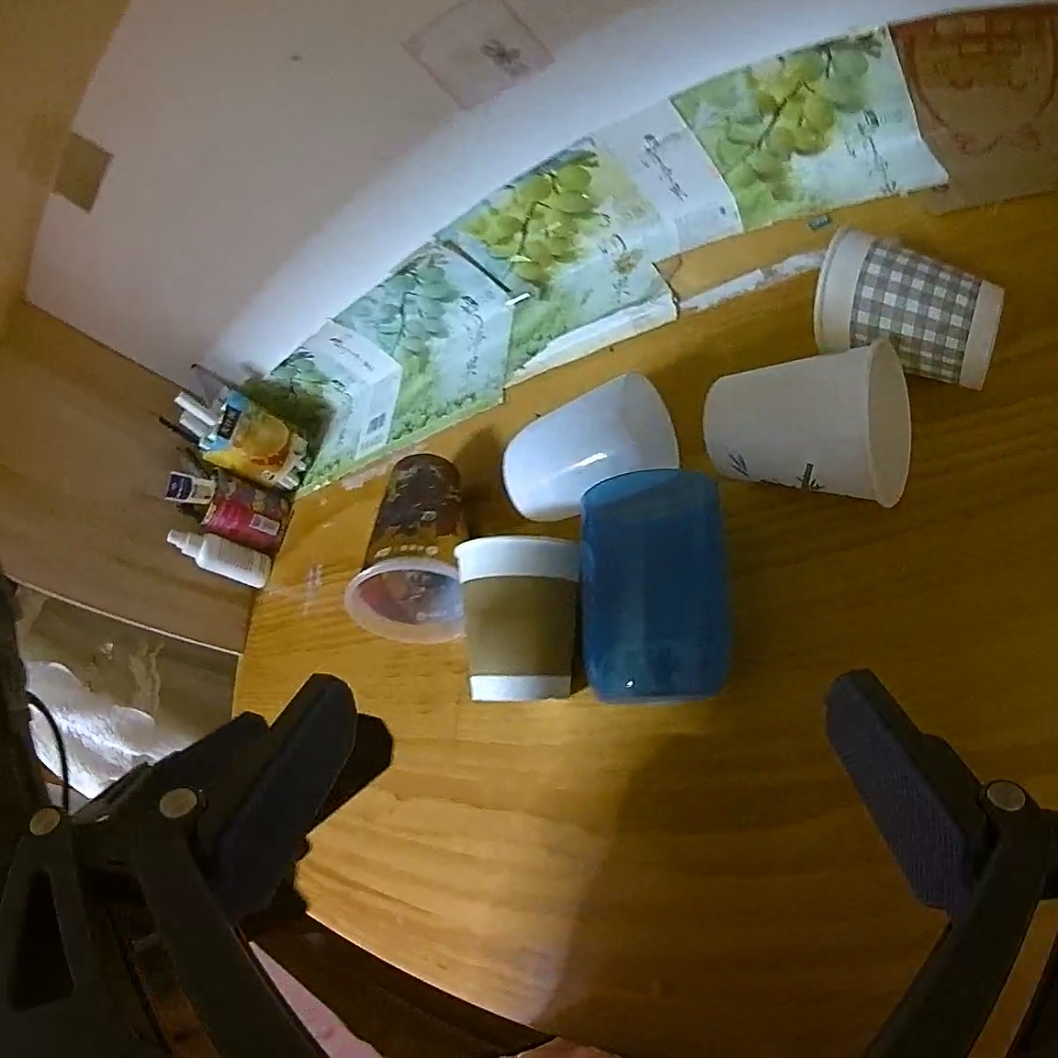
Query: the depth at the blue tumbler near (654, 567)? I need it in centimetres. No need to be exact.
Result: 24 centimetres.
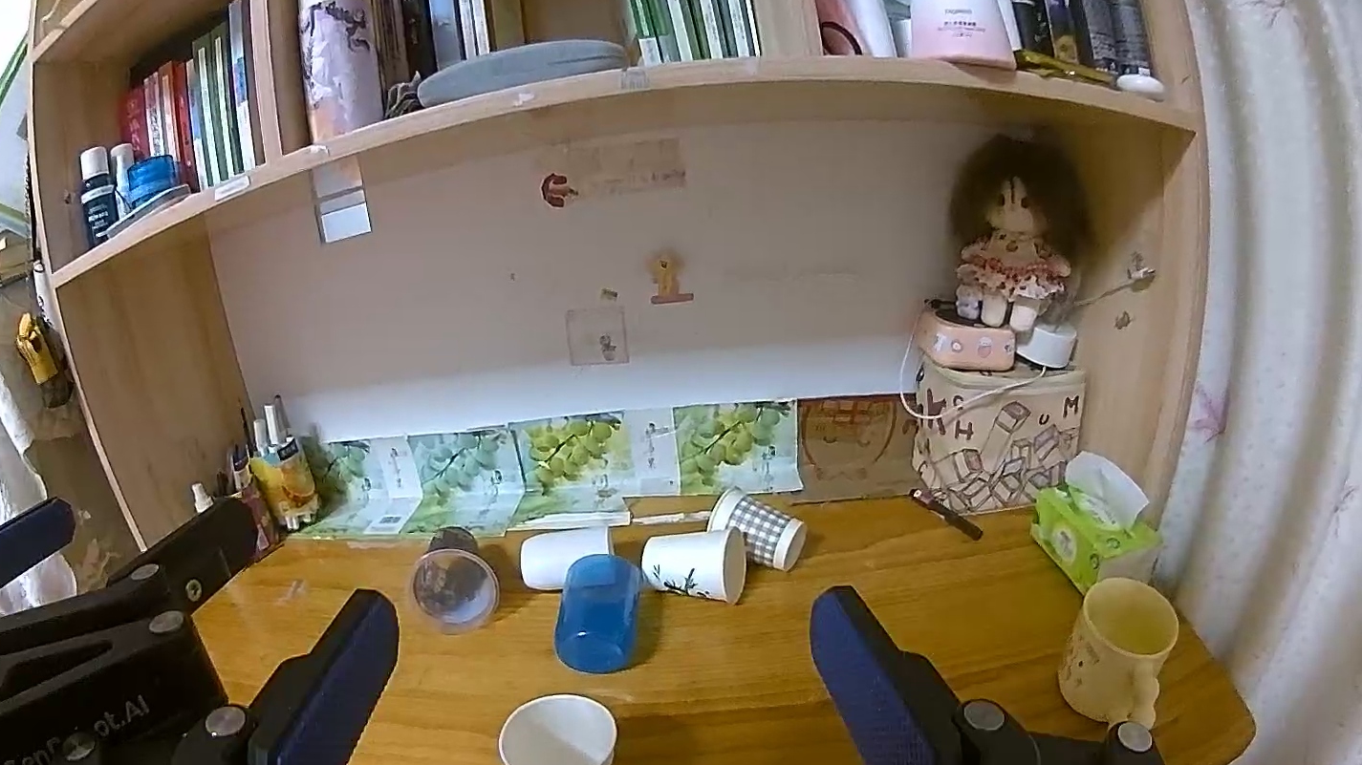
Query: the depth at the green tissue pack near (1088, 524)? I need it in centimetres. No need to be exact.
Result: 41 centimetres.
